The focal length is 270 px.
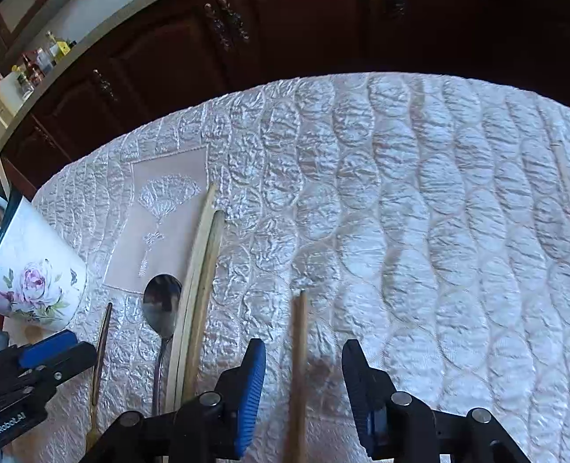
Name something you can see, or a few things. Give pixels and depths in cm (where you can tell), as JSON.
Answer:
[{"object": "pale countertop", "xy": [88, 44]}, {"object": "wooden chopstick", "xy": [297, 398], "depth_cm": 11.8}]

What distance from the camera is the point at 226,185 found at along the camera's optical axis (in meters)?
0.213

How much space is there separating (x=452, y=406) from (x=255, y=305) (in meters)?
0.124

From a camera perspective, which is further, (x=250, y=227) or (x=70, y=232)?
(x=70, y=232)

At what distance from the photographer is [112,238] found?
0.790 ft

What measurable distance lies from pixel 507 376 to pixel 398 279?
8.5 centimetres

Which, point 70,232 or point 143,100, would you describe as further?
point 143,100

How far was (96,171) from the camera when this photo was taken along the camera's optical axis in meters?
0.271

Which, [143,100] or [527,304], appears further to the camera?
[143,100]

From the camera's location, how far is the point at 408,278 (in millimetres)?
141

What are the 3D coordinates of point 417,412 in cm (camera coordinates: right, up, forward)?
(3.9, -5.2, 5.9)

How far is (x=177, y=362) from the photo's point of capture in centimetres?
14.2

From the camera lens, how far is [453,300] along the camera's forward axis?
12.5 cm

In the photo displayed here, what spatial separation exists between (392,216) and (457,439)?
134 millimetres

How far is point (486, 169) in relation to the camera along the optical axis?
149 millimetres

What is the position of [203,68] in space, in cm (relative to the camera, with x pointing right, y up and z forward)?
(-23.0, 47.1, 64.8)

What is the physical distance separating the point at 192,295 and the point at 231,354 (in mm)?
48

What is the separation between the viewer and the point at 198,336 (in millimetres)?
153
